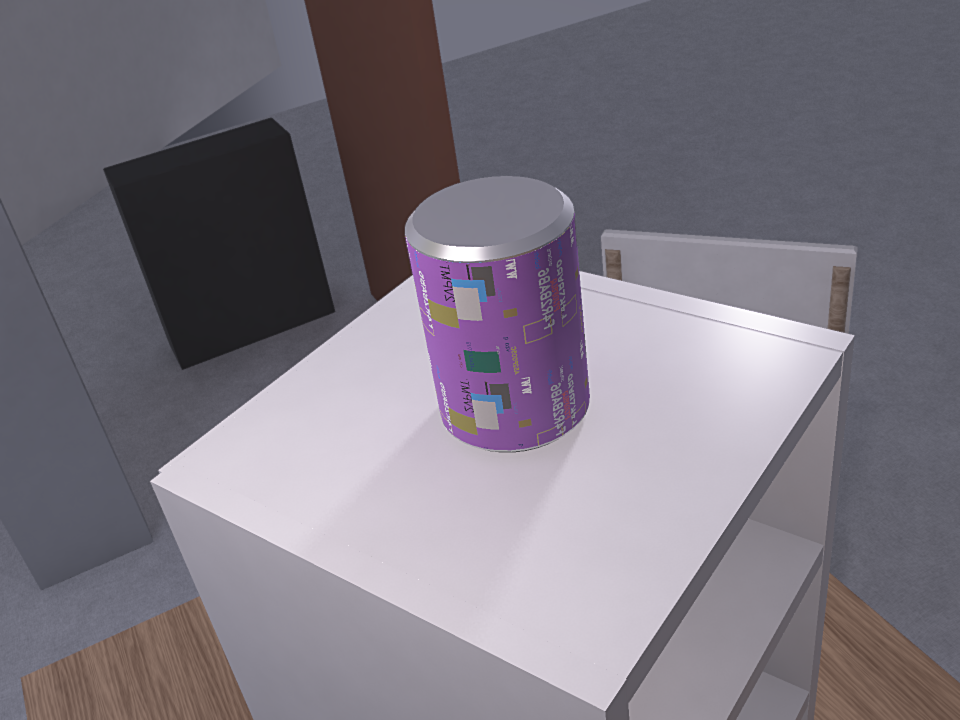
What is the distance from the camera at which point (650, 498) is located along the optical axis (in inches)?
16.70

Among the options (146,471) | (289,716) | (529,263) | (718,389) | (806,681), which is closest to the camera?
(529,263)

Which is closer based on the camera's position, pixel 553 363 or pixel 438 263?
pixel 438 263

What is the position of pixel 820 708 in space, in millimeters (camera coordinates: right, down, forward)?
(332, 340, 958)

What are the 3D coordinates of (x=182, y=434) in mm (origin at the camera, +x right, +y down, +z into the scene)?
(-856, 214, 2829)

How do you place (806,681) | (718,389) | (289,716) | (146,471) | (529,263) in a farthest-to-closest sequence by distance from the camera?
(146,471), (806,681), (289,716), (718,389), (529,263)

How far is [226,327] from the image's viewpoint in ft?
10.191

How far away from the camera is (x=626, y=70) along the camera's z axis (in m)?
4.773

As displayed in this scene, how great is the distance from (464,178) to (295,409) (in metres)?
3.574

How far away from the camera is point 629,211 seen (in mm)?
3584

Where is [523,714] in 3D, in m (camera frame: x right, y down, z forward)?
(0.017, 0.137, 0.379)

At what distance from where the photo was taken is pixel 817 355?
1.610ft

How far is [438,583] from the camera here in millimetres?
400

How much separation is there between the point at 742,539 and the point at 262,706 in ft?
0.969

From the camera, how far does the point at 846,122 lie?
396.2 centimetres

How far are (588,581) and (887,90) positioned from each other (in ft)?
14.159

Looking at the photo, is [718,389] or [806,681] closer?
[718,389]

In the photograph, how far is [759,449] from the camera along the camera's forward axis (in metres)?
0.440

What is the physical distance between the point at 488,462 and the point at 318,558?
0.090 meters

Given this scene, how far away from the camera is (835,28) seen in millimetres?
4870

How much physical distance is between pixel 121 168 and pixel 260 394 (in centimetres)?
256.2

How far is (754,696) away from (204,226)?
100.58 inches
